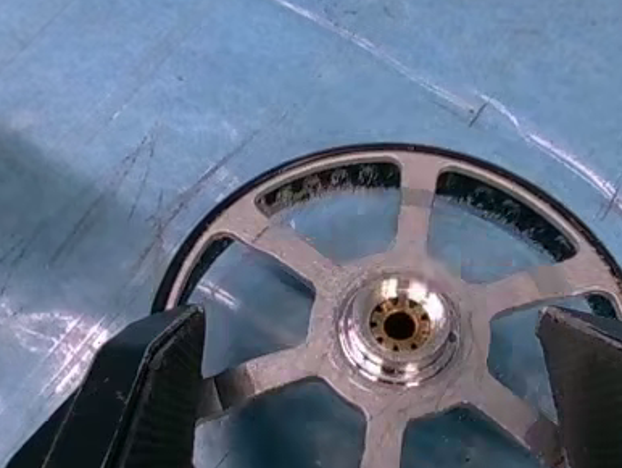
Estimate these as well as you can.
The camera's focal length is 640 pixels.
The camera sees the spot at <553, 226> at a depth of 0.124 m.
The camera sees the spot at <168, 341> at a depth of 0.083 m.
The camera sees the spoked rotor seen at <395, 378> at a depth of 0.105 m.
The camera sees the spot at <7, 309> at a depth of 0.142 m.
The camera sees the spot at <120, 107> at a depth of 0.166 m.
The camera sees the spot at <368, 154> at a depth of 0.136 m.
